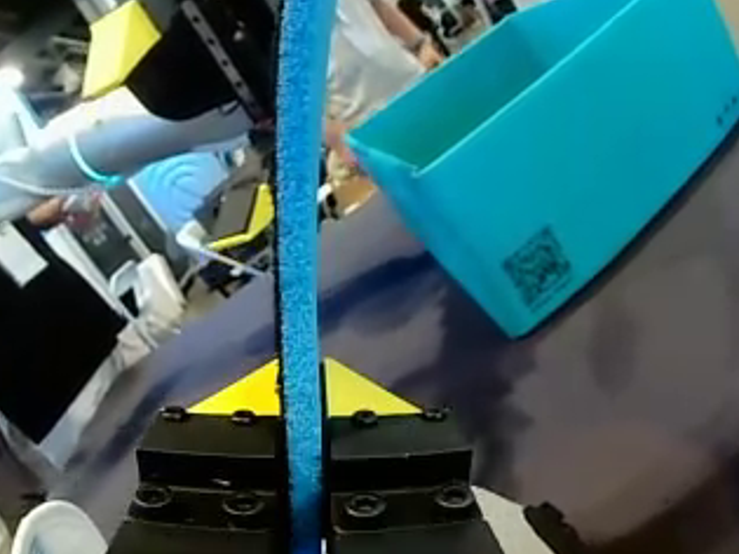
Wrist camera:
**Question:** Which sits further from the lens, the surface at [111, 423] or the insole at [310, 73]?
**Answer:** surface at [111, 423]

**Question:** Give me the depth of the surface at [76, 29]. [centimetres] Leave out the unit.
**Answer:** 565.8

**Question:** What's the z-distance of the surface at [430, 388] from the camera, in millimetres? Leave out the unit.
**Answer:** 358

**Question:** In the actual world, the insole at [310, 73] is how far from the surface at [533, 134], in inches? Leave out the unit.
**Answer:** 10.1

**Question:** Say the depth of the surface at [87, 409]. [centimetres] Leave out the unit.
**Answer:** 83.6

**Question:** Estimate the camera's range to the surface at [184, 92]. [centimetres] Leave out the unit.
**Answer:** 27.6

